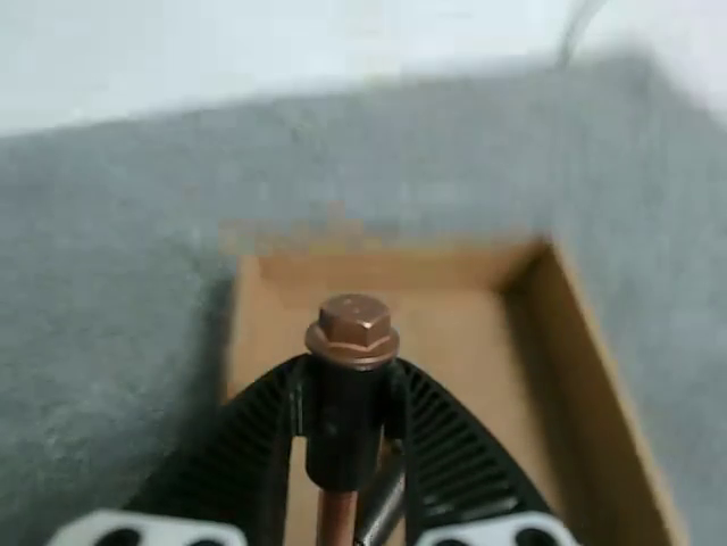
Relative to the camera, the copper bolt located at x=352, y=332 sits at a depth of 11 centimeters.
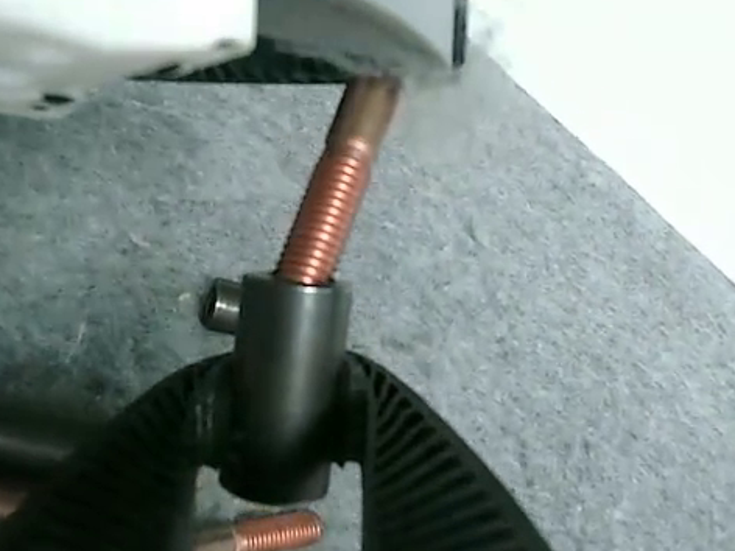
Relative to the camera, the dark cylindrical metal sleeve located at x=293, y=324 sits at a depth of 11 centimeters.
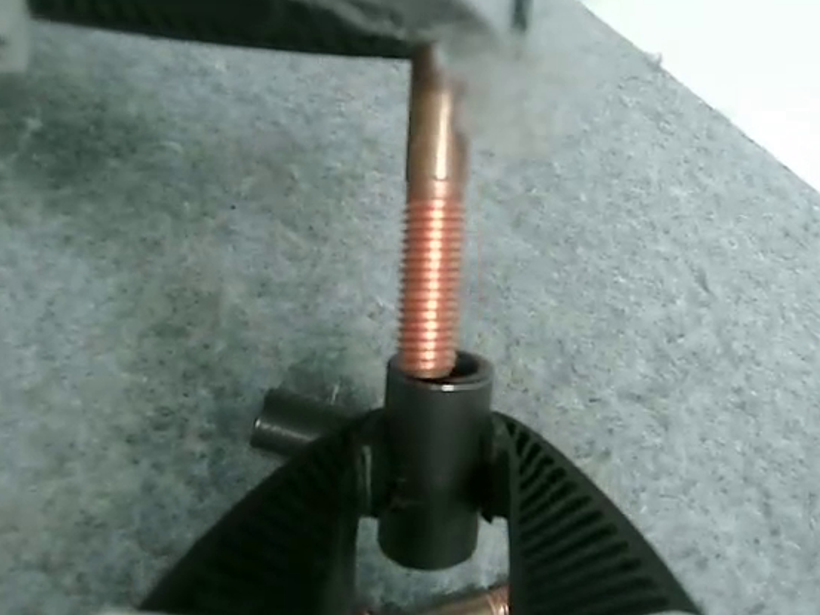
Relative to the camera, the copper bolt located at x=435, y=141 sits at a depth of 11 centimeters.
